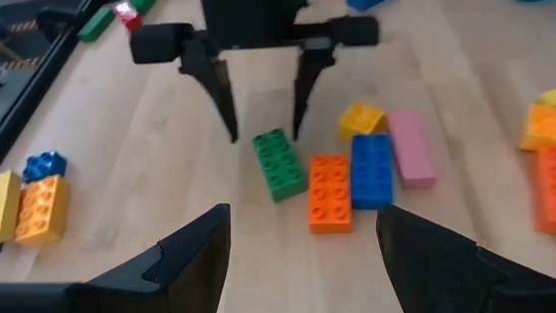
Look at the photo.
is pixel (241, 281) nearer to camera compared to pixel (32, 93)
=> Yes
Please determine how far apart pixel (309, 14) and pixel (40, 78) are. Round it.
=> About 0.38m
Estimate depth: pixel (309, 14). Round it.
=> About 0.44m
Checking: how far is pixel (32, 93) from pixel (148, 286)? Round it.
=> About 0.49m
At what distance from the camera does pixel (148, 286) appear? Round it.
=> About 0.06m
between pixel (530, 181) and pixel (40, 78) which is further from camera
=> Pixel (40, 78)
